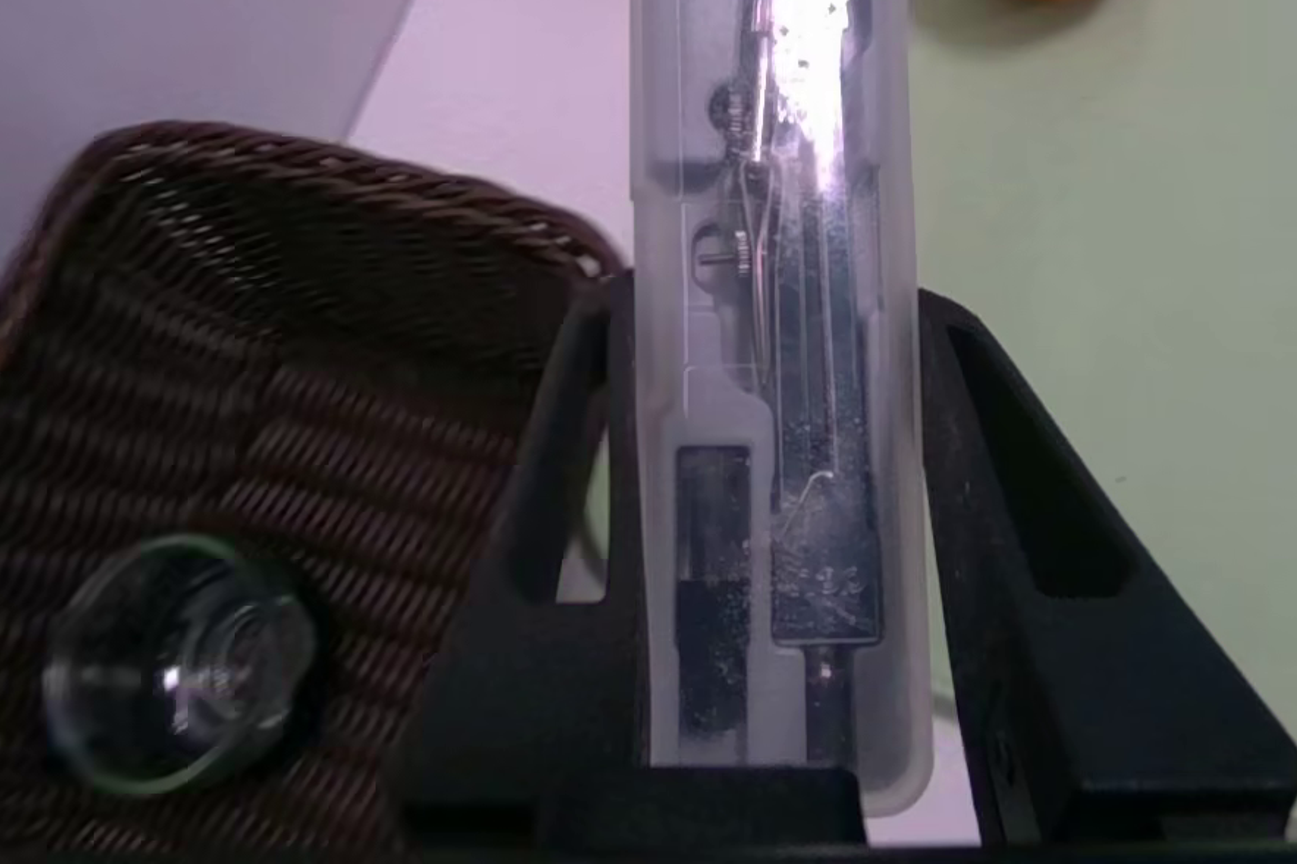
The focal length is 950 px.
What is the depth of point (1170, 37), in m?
0.342
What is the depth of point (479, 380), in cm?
35.3
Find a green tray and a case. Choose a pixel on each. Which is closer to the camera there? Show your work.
Green tray: pixel (1236, 147), depth ≈ 32.3 cm
Case: pixel (772, 154), depth ≈ 14.9 cm
Comparison: 14.9 < 32.3
Closer to the camera: case
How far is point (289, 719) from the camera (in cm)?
31.1
